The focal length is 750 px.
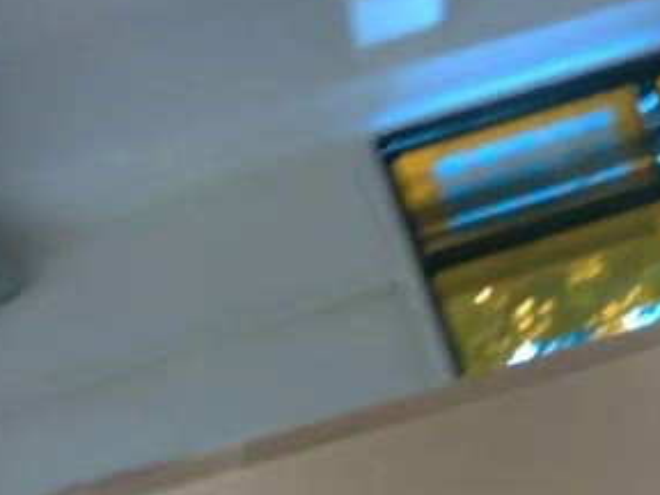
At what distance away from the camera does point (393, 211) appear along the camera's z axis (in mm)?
3038

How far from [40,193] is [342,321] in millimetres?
1259

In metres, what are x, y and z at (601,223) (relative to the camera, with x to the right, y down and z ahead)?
(1.089, -0.098, 2.873)

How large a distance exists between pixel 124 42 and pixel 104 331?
107.1cm

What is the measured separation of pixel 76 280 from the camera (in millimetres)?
3039

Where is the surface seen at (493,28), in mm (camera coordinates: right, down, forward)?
(638, -842, 2853)

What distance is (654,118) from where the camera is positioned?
2.940 metres

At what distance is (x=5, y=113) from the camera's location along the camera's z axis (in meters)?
2.806

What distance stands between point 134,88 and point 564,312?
1.795m

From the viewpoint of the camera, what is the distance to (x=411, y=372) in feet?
9.120

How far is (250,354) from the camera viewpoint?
9.433 ft

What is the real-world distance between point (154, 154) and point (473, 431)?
7.828 feet

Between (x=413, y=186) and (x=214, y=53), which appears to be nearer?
(x=214, y=53)

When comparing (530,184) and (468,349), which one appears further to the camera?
(530,184)

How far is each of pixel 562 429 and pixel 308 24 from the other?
2.186 m

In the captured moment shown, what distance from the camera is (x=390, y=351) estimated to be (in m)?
2.819

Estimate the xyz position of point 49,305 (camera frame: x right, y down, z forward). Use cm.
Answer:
(-106.7, 23.1, 301.6)

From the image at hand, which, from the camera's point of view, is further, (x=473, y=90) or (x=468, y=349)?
(x=473, y=90)

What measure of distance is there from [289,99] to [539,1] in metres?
1.029

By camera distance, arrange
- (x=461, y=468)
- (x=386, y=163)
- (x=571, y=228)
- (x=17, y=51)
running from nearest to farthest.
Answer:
(x=461, y=468) < (x=17, y=51) < (x=571, y=228) < (x=386, y=163)

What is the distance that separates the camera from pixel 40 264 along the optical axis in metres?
3.070

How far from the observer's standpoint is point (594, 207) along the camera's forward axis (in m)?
2.888

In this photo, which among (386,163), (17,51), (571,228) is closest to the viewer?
(17,51)
